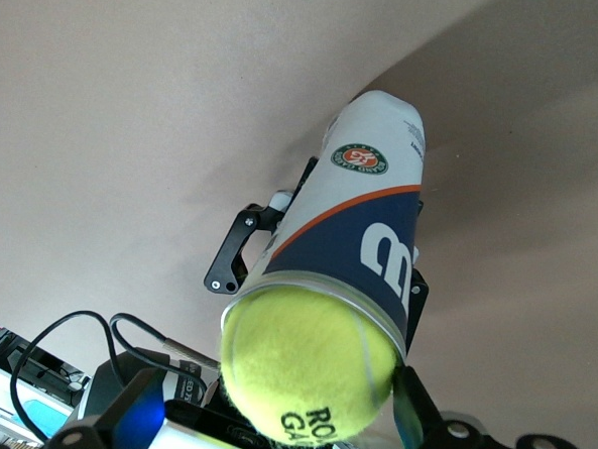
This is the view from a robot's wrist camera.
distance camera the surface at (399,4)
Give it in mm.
The camera is separated from the surface at (399,4) by 248 millimetres.
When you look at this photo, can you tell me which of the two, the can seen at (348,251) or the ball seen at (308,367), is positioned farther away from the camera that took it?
Of the can seen at (348,251) and the ball seen at (308,367), the one farther from the camera is the can.
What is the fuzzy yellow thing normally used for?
Playing tennis
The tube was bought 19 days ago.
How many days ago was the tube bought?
The tube was bought 19 days ago.
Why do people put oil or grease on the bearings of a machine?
It reduces friction and wear so the parts turn smoothly.
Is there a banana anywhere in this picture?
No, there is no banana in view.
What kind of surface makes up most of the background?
The background is mostly a plain, pale surface with soft shadows on it.
